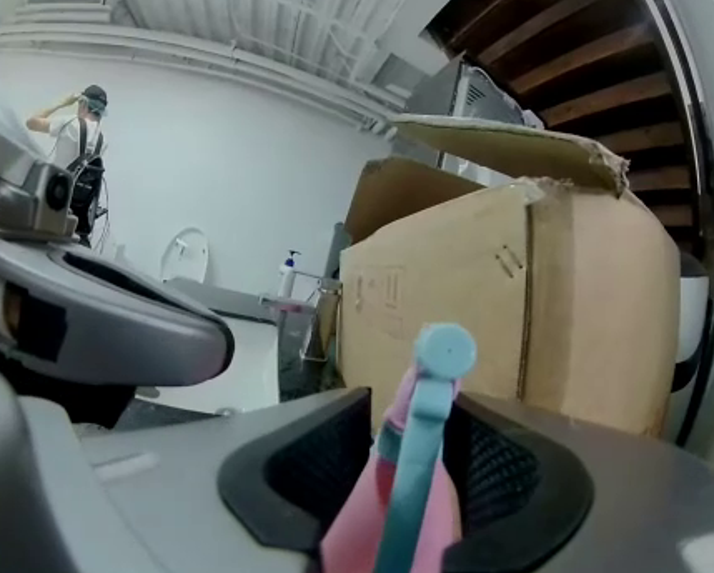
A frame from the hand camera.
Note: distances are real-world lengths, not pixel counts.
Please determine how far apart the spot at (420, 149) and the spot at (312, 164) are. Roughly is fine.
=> It's about 179 centimeters.
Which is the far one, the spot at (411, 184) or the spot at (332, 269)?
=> The spot at (332, 269) is the farther one.
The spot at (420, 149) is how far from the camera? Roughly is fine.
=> 87 centimeters from the camera.
